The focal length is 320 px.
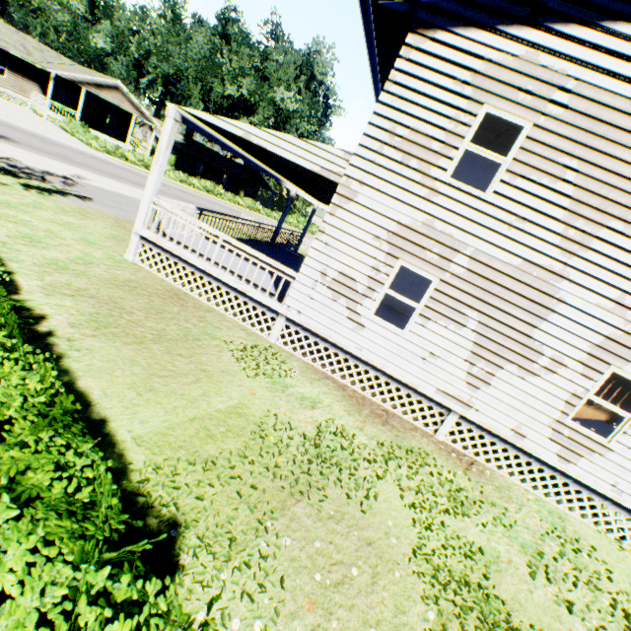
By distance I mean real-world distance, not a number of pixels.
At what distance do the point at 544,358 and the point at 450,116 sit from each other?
18.6 feet

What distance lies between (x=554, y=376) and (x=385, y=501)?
4.91 metres

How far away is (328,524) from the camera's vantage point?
4305mm

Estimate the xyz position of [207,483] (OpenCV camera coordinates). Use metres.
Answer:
(-1.37, 2.14, 4.01)

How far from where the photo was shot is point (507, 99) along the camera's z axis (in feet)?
21.0

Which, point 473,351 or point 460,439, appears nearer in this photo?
point 473,351

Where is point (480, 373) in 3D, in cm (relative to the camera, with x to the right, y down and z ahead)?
(391, 136, 746)

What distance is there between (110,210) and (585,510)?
1851cm

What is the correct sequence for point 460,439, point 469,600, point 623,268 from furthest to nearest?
point 460,439 → point 623,268 → point 469,600

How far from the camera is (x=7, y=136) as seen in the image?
676 inches

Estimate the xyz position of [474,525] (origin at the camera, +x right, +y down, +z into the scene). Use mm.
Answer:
(2835, 3748, 5617)

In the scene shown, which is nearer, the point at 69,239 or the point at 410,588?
the point at 410,588

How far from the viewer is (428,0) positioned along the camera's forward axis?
21.2 feet

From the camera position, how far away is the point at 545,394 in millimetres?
7184

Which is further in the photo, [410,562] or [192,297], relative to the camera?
[192,297]

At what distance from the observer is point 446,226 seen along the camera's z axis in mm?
7098

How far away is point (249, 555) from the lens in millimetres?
3479

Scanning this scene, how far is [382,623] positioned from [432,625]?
685mm

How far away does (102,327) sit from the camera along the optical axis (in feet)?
19.5

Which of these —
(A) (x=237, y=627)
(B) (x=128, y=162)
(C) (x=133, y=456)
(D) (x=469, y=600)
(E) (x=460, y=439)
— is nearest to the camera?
(A) (x=237, y=627)

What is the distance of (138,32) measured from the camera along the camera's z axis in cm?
7412

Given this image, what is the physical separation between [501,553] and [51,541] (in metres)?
6.37

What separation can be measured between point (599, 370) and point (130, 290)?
10.9m
